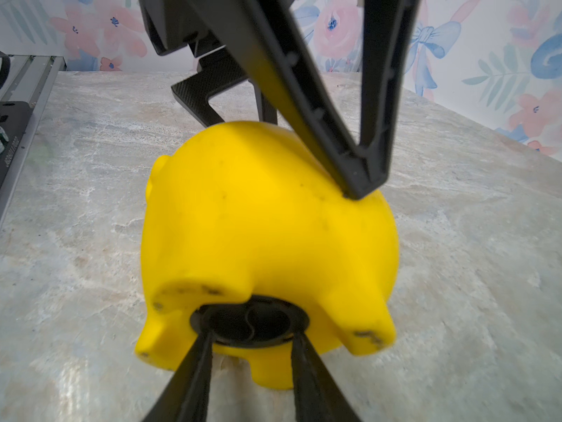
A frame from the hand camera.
Operator: How much more distant than the spot at pixel column 340, row 387 is the spot at pixel column 412, row 175?
Robot: 18.3 cm.
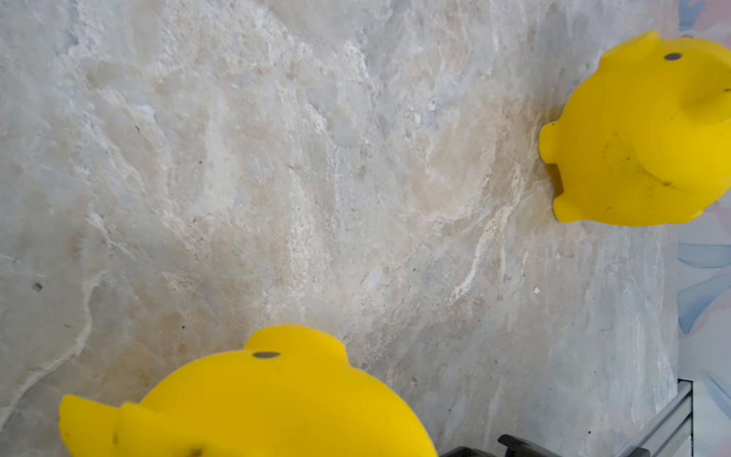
Operator: How much more distant than the spot at pixel column 240, row 321 is the spot at pixel column 498, row 363?
Robot: 14.4 cm.
